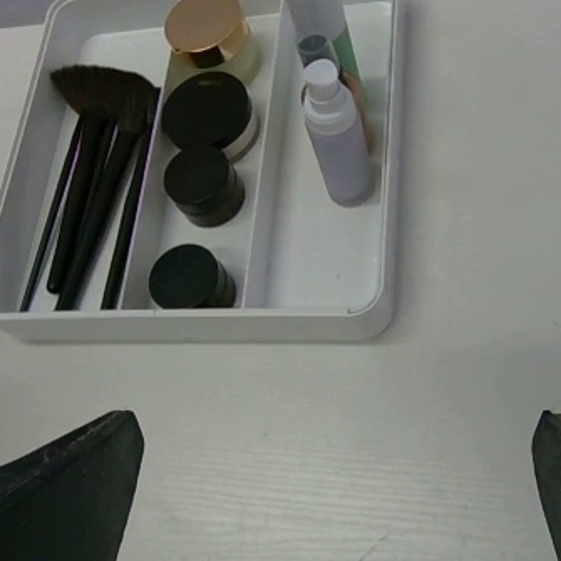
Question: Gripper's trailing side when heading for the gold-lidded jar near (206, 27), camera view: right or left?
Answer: Right.

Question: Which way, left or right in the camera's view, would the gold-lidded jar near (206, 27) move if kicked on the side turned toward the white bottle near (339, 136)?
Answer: Left.

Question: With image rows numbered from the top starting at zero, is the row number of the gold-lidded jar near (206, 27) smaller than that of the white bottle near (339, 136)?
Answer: Yes.

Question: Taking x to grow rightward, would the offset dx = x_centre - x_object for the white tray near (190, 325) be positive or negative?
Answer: Positive.

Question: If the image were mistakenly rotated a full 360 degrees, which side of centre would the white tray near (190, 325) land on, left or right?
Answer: Left.

